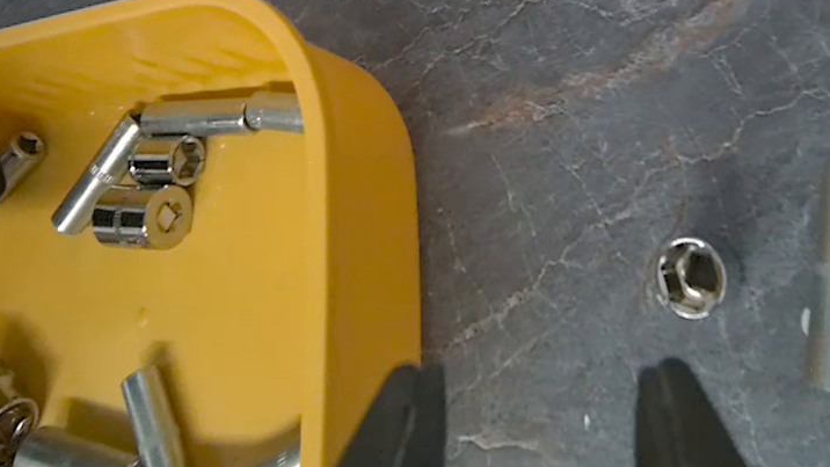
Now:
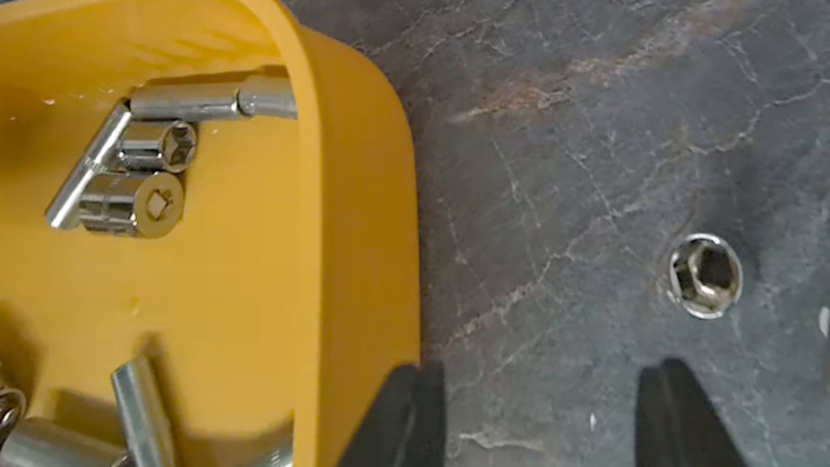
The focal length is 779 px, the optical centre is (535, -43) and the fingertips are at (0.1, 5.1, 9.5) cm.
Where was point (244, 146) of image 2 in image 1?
[251, 159]
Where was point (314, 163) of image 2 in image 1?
[319, 175]
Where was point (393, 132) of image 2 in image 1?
[395, 145]
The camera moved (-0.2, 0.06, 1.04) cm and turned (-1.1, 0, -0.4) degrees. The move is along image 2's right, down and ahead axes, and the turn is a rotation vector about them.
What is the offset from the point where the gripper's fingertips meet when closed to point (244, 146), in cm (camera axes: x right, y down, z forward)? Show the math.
In image 1: (251, 159)
Lens distortion: small
Corrected for the turn = (251, 159) rotated by (1.1, 0, 0.4) degrees = (251, 141)
Disparity in x = 251 − 244 = 7 px, too small to triangulate
Estimated depth ≈ 25.6 cm
Right of the camera ≈ -9.5 cm
Down from the camera ≈ 5.8 cm
From the fingertips = (right, down, depth) − fingertips = (-9.5, 5.8, 25.6) − (0.1, 5.1, 9.5) = (-9.6, 0.7, 16.1) cm
Would the fingertips close on that exact spot? no
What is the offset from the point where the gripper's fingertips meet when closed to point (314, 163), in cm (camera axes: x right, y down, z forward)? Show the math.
In image 1: (319, 175)
Lens distortion: small
Corrected for the turn = (319, 175) rotated by (1.1, 0, 0.4) degrees = (319, 157)
Disparity in y = 157 − 163 = -6 px, too small to triangulate
Estimated depth ≈ 17.0 cm
Right of the camera ≈ -4.8 cm
Down from the camera ≈ 4.2 cm
From the fingertips = (right, down, depth) − fingertips = (-4.8, 4.2, 17.0) − (0.1, 5.1, 9.5) = (-4.9, -0.9, 7.5) cm
Would the fingertips close on that exact spot? no
